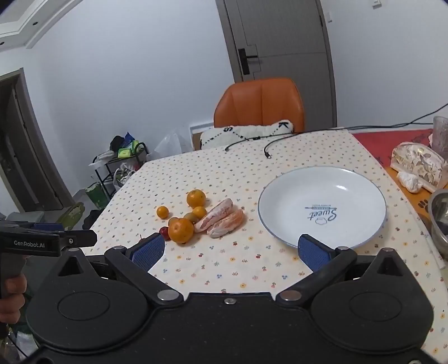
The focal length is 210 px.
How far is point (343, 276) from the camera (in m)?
0.069
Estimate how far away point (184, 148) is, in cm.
179.5
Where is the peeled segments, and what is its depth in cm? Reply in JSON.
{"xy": [216, 215], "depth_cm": 34.5}
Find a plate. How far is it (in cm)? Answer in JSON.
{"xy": [321, 207], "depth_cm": 33.5}
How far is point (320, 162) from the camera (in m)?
0.468
